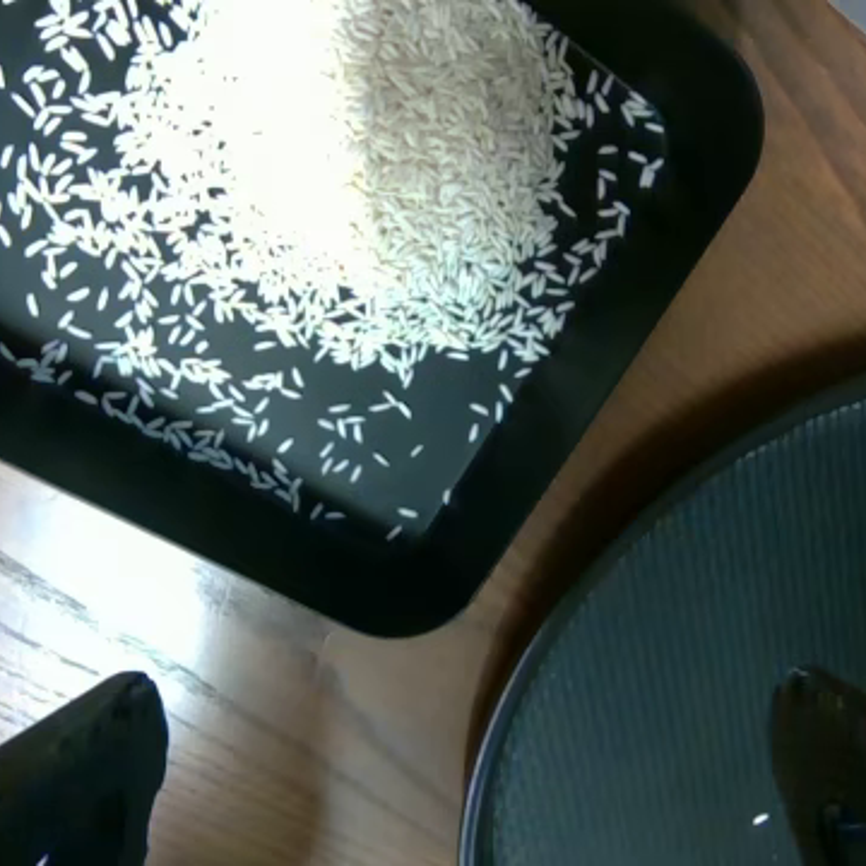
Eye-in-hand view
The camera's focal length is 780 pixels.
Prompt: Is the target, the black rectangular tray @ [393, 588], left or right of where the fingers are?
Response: left

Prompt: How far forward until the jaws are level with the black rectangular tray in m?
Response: 0.131 metres

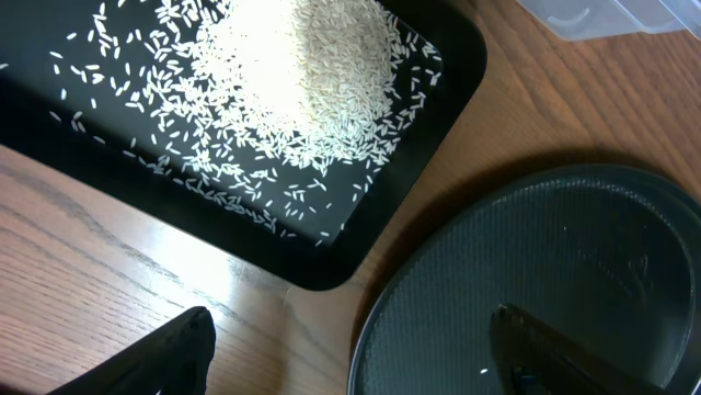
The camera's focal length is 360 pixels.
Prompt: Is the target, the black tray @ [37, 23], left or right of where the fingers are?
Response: left

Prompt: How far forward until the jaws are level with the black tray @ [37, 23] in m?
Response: 0.149 metres

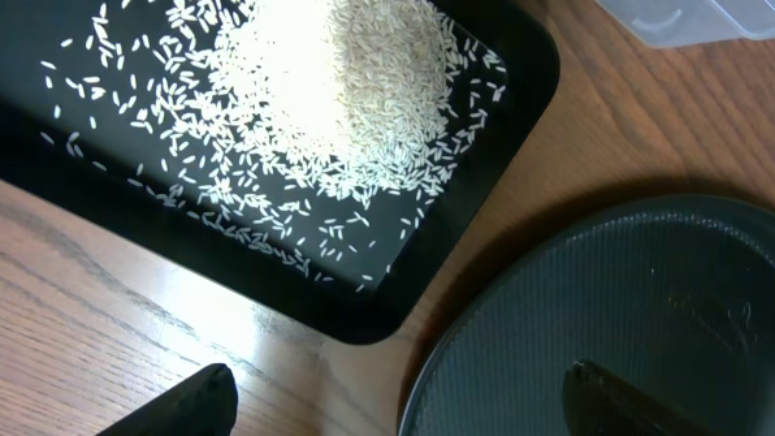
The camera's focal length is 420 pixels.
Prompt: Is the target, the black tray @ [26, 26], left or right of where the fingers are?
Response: left

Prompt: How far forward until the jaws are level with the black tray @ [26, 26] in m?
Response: 0.149 metres

